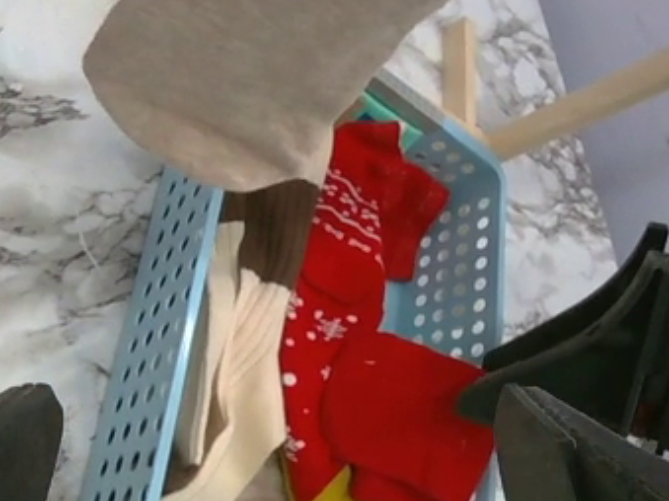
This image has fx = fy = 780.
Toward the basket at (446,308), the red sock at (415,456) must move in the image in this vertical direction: up.
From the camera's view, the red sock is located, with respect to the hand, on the right.
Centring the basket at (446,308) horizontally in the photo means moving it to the left.
